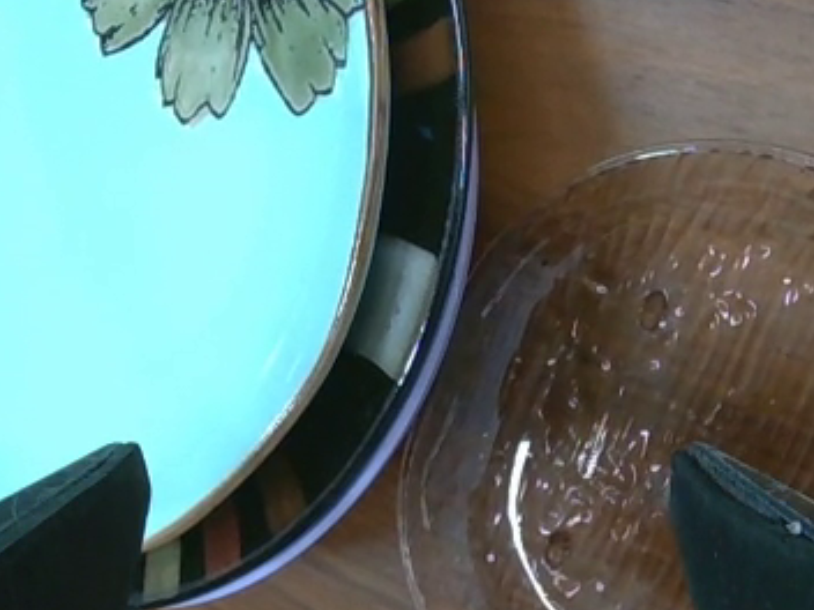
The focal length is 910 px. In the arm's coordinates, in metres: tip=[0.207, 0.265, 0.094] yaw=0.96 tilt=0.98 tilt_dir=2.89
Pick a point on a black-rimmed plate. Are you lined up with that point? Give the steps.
Black-rimmed plate: pixel (408, 280)
Where the gripper would land if it went straight down: (560, 431)
Offset right in the picture ≈ -0.013 m
Offset up in the picture ≈ 0.032 m
Picture right, in the arm's axes = (cos(yaw), sin(yaw)) = (cos(0.96), sin(0.96)) = (0.574, 0.819)
Picture up, in the arm's axes = (-sin(yaw), cos(yaw)) = (-0.819, 0.574)
Move = offset right × picture right + offset up × picture up = -0.013 × (0.574, 0.819) + 0.032 × (-0.819, 0.574) = (-0.034, 0.008) m
Target = tip + move = (0.207, 0.265) + (-0.034, 0.008) = (0.173, 0.273) m
Distance to move = √((-0.034)² + 0.008²) = 0.035 m
Lined up (within 0.02 m)? 0.035 ≥ 0.02, so no
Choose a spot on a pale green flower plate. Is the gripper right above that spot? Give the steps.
Pale green flower plate: pixel (70, 132)
Where the gripper would land if it went straight down: (560, 431)
Offset right in the picture ≈ -0.108 m
Offset up in the picture ≈ 0.073 m
Picture right, in the arm's axes = (cos(yaw), sin(yaw)) = (cos(0.96), sin(0.96)) = (0.574, 0.819)
Picture up, in the arm's axes = (-sin(yaw), cos(yaw)) = (-0.819, 0.574)
Move = offset right × picture right + offset up × picture up = -0.108 × (0.574, 0.819) + 0.073 × (-0.819, 0.574) = (-0.122, -0.047) m
Target = tip + move = (0.207, 0.265) + (-0.122, -0.047) = (0.085, 0.218) m
Distance to move = √((-0.122)² + (-0.047)²) = 0.131 m
Lined up (within 0.02 m)? 0.131 ≥ 0.02, so no
